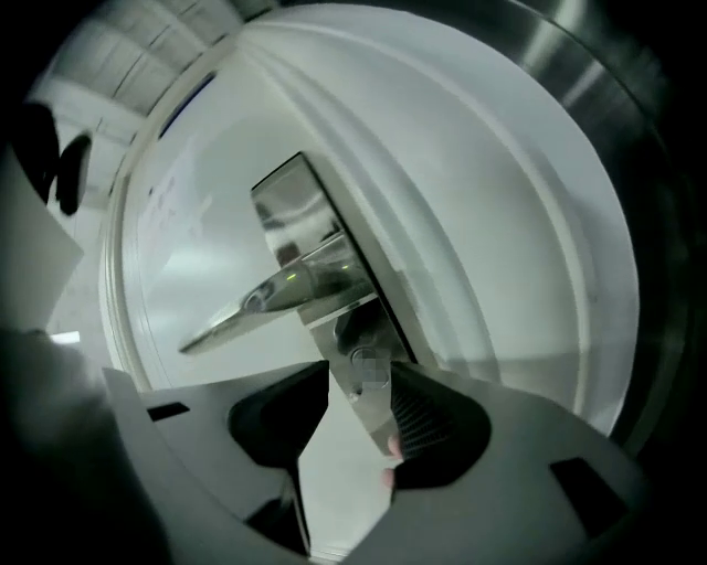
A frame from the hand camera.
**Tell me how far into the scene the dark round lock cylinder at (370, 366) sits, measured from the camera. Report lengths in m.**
About 0.126 m.

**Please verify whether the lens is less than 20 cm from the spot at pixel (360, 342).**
Yes.

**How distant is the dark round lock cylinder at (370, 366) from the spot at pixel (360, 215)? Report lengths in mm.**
About 123 mm.

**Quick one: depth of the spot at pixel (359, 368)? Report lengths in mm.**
About 128 mm.

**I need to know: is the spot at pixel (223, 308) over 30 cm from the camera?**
No.

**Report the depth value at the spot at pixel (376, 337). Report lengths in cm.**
About 12.2 cm.

